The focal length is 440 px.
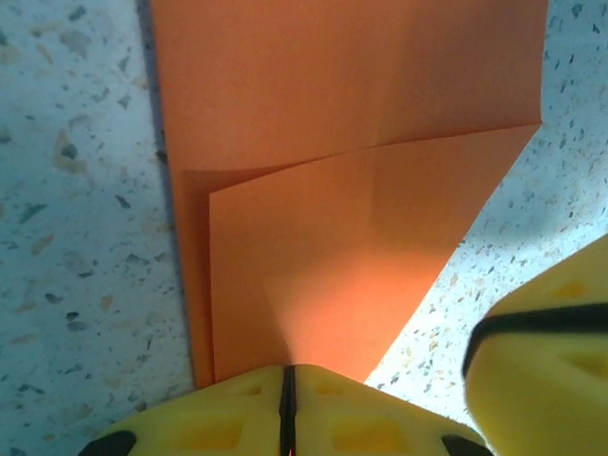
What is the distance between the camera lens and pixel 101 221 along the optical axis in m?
0.06

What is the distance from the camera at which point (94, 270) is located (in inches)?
2.56

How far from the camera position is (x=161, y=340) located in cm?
7.5

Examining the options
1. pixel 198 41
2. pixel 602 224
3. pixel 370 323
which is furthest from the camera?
pixel 602 224

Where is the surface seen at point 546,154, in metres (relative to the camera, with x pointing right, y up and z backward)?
(0.068, 0.021, -0.126)

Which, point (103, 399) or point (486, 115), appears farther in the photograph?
point (486, 115)

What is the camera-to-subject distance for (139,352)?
0.07 m

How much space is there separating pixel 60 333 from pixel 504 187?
108 mm

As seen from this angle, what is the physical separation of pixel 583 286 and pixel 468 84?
0.162 feet

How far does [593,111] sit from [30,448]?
0.16m

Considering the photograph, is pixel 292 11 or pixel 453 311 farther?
pixel 453 311

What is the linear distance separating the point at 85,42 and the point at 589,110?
136mm

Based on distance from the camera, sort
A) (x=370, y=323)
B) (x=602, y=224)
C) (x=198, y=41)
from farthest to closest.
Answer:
(x=602, y=224) → (x=370, y=323) → (x=198, y=41)

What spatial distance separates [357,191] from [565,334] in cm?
4.2

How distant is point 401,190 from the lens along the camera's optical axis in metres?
0.10

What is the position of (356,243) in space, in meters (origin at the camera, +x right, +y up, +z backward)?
(0.011, -0.003, -0.092)

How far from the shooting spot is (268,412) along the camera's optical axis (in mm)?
68

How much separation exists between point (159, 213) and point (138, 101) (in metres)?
0.02

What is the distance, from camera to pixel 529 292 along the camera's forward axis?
0.07 m

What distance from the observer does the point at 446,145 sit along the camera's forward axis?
99mm

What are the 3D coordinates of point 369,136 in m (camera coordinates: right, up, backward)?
(0.013, 0.018, -0.086)

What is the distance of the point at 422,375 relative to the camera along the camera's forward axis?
12.3cm

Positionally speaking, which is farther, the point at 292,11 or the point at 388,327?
the point at 388,327
